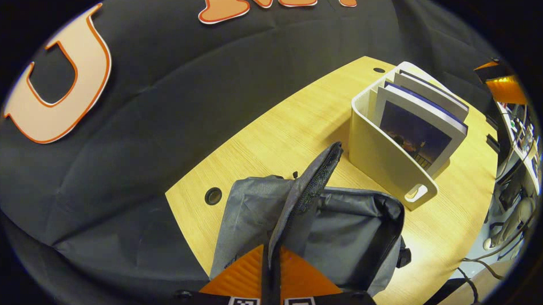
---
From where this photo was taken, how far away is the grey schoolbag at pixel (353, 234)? It's 0.314 metres away.
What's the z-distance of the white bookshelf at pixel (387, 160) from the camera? The depth is 0.304 metres.
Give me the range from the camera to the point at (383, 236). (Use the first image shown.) Depth: 0.282 metres.
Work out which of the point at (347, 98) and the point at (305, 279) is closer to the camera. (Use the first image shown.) The point at (305, 279), I think.
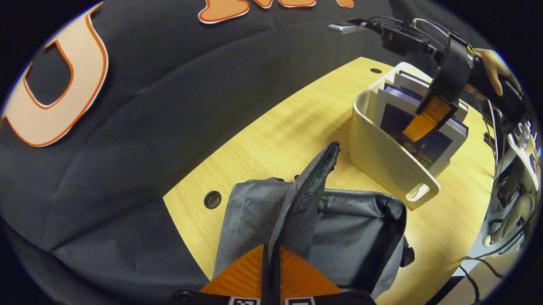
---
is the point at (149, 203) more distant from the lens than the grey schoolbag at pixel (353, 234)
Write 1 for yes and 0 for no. 1
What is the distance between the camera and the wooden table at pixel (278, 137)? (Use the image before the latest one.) Looks like 0.549 metres.
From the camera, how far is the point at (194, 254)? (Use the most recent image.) Estimated at 0.378 metres.
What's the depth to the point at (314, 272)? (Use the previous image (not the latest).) I'd say 0.088 metres.
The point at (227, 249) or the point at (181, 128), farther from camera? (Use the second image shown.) The point at (181, 128), by depth.
